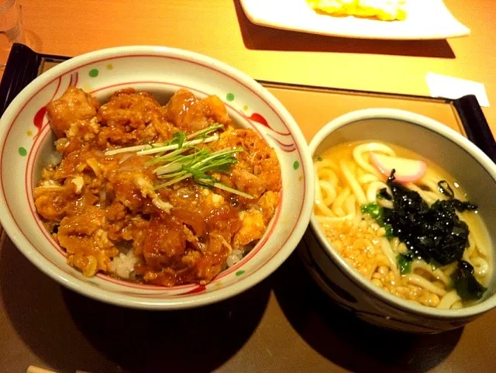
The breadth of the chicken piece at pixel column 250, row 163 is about 47 mm.
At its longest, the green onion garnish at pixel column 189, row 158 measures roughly 76 mm.
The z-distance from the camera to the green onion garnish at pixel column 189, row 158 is 387 mm.
